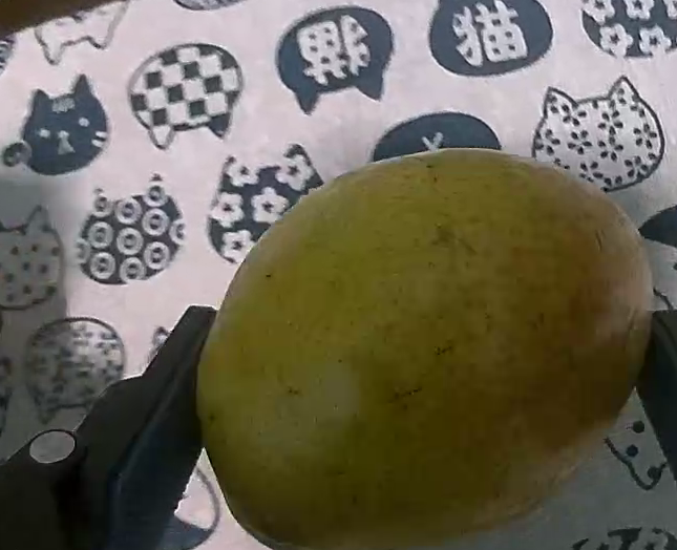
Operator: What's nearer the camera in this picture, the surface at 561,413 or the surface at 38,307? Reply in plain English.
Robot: The surface at 561,413 is closer.
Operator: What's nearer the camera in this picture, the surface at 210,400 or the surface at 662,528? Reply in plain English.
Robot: The surface at 210,400 is closer.
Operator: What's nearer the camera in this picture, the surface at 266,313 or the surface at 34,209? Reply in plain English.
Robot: The surface at 266,313 is closer.
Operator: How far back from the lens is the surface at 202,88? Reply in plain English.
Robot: Estimated at 0.208m.
